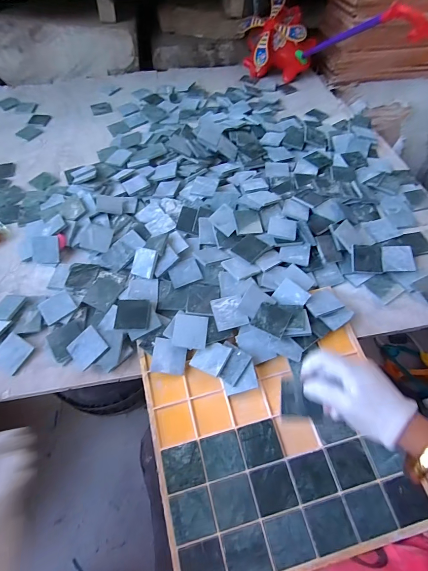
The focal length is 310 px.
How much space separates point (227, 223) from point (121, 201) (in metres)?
0.244

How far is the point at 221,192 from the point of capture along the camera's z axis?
0.596 metres

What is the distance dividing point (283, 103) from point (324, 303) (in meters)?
0.663

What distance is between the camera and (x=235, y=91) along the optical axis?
34.71 inches

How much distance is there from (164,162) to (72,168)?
0.758ft

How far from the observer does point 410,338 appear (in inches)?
38.15

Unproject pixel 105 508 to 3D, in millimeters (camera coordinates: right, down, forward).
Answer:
(-281, 576, 790)

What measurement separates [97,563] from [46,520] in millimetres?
169

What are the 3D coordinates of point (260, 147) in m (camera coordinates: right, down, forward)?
(0.105, -0.310, 0.689)

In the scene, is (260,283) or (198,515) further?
(260,283)

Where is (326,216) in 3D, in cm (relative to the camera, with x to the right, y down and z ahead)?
(20.9, -12.8, 56.9)

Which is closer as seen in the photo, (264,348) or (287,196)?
(264,348)

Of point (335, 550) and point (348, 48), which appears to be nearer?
point (335, 550)

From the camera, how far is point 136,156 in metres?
0.718

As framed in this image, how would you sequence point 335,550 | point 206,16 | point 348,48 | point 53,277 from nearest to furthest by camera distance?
point 335,550, point 53,277, point 348,48, point 206,16

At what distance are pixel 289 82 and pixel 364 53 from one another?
0.228 meters

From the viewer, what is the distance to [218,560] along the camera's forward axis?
1.166 feet

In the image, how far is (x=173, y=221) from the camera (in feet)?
1.925

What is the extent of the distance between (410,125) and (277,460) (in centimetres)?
97.9

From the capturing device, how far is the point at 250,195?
23.12 inches

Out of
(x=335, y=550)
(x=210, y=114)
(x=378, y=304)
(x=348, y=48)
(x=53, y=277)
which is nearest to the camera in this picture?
(x=335, y=550)

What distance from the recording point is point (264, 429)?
41.3 centimetres

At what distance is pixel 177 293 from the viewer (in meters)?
0.500
